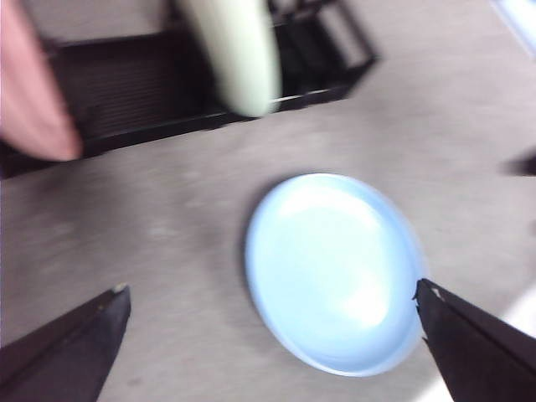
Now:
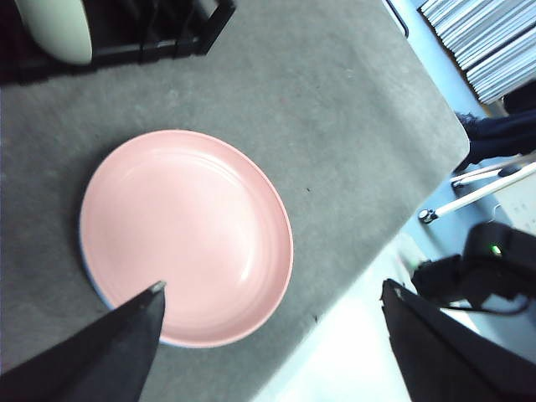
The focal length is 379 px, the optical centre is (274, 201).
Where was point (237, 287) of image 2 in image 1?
[372, 323]
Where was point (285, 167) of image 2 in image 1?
[418, 206]
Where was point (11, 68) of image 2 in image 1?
[200, 119]
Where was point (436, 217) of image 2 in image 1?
out of view
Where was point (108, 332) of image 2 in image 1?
on the gripper
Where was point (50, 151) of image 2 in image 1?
[224, 187]
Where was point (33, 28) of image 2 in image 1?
[226, 91]
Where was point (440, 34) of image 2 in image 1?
out of view
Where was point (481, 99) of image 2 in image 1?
out of view
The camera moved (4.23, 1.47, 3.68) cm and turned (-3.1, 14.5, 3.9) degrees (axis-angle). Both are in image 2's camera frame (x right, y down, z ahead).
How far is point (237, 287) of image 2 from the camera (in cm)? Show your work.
In image 1: (372, 323)
Lens distortion: small
Corrected for the turn = (372, 323) rotated by (3.1, -14.5, -3.9) degrees = (280, 294)
Shift in x = 280 - 237 = 43 px
Pixels from centre = 280 - 274 = 6 px
Depth = (focal length * move right - pixels from centre * move ahead) / shift = (379 * 4.23 - 6 * 3.68) / 43 = (1603.17 - 22.08) / 43 = 1581.09 / 43 = 36.8 cm
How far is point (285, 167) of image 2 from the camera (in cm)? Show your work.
In image 1: (418, 206)
Lens distortion: small
Corrected for the turn = (418, 206) rotated by (3.1, -14.5, -3.9) degrees = (315, 180)
Shift in x = 315 - 285 = 30 px
Pixels from centre = 315 - 274 = 41 px
Depth = (focal length * move right - pixels from centre * move ahead) / shift = (379 * 4.23 - 41 * 3.68) / 30 = (1603.17 - 150.88) / 30 = 1452.29 / 30 = 48.4 cm
